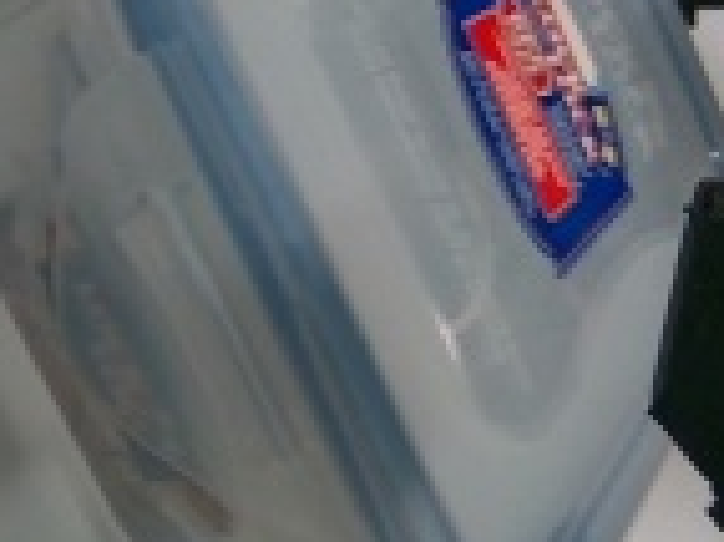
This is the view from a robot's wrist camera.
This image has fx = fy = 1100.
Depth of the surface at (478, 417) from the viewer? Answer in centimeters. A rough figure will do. 12 cm.
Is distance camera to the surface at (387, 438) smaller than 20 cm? Yes.
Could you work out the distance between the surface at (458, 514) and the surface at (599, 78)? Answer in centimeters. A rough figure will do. 7 cm.
